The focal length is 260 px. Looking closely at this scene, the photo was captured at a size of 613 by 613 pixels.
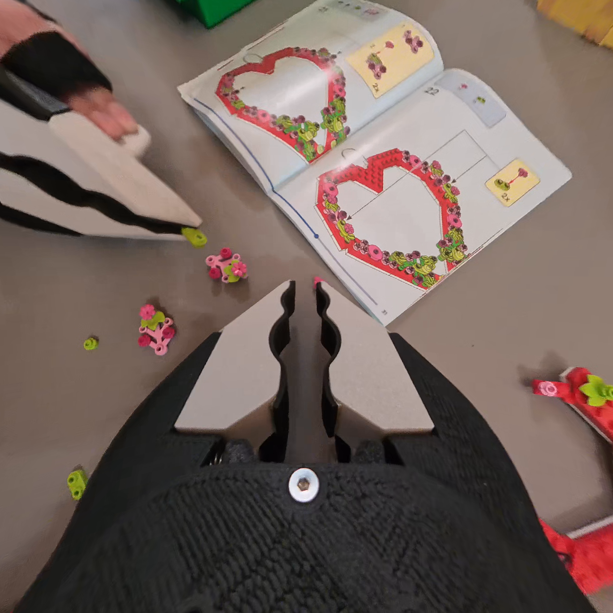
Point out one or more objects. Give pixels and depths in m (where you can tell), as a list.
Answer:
- tiny pink flower stud [317,281]
- lime leaf [596,391]: 0.132 m
- grey counter [464,348]: 0.157 m

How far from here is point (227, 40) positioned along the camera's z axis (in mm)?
221

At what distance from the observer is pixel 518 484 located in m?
0.054

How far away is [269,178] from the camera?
0.590 feet

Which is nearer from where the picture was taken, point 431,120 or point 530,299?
point 530,299

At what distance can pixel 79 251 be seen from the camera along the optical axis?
0.187 m

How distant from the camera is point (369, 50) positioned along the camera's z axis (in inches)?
7.44

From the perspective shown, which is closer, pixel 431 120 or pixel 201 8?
pixel 431 120

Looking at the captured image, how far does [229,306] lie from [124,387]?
83 mm

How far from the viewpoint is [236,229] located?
0.602 feet

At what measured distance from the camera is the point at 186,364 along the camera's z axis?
8.2 centimetres

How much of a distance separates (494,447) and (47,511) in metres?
0.233

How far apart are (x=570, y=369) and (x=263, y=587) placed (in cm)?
19.0

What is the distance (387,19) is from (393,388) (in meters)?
0.275

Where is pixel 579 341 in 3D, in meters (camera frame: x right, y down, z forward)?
(0.163, 0.021, 0.153)

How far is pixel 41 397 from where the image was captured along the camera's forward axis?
16.6cm

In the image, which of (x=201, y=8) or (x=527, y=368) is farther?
(x=201, y=8)

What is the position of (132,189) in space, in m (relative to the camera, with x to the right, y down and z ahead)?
(-0.082, -0.055, 0.121)
